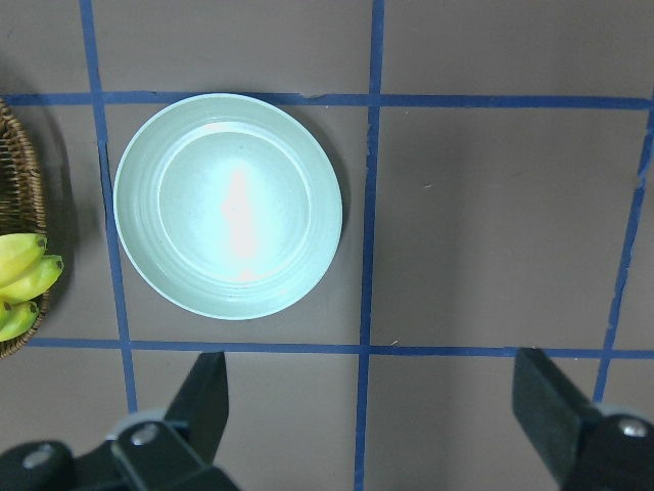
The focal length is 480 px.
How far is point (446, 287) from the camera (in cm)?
45.5
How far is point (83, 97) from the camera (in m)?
0.411
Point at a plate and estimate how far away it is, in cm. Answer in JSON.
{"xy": [228, 207], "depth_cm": 43.0}
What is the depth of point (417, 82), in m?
0.402
